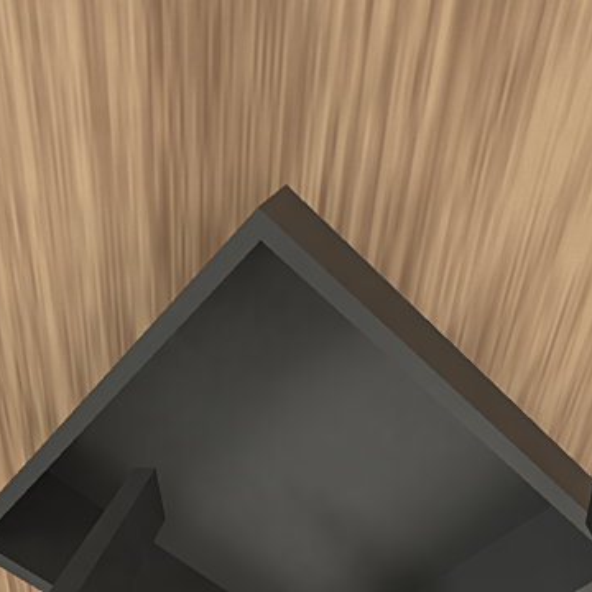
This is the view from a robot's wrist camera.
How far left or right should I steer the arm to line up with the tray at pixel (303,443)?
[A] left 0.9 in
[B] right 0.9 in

[A] left 0.9 in

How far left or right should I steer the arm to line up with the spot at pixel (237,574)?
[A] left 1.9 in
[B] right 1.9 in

[A] left 1.9 in

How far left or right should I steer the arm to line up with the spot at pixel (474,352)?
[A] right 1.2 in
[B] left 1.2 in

[A] right 1.2 in

